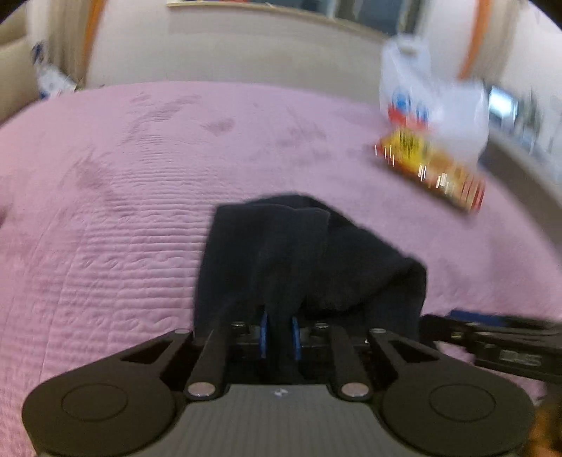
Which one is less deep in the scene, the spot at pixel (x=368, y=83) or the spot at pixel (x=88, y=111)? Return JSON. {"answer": "spot at pixel (x=88, y=111)"}
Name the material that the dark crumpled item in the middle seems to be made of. fabric
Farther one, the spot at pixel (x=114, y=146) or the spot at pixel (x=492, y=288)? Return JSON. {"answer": "spot at pixel (x=114, y=146)"}
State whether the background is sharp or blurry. blurry
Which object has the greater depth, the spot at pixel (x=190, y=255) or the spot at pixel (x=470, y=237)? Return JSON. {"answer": "spot at pixel (x=470, y=237)"}
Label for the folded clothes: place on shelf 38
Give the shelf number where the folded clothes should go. shelf 38
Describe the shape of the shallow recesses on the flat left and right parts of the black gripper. round or oval
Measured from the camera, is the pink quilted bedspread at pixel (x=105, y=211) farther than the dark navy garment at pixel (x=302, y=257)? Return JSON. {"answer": true}
